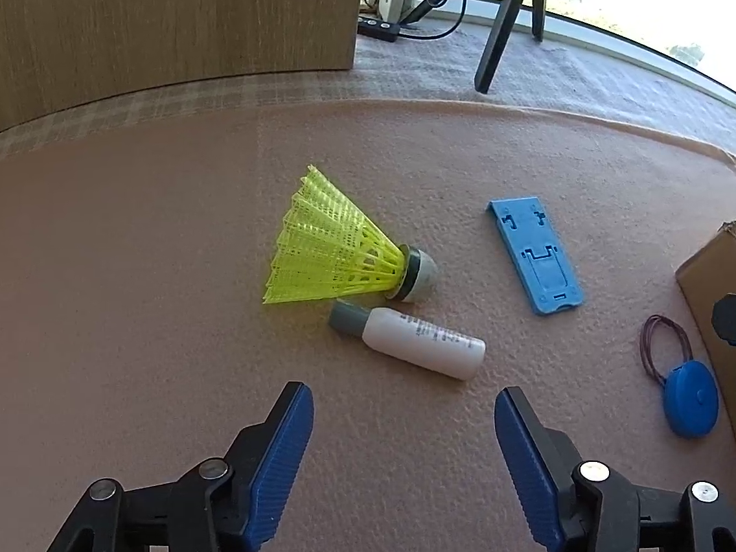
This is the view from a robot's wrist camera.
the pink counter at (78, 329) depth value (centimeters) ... 15.7
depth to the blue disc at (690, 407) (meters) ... 0.187
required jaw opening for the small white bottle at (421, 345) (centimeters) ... 2.0
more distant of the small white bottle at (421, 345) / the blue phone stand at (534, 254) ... blue phone stand
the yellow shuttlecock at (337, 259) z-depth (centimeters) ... 16.0
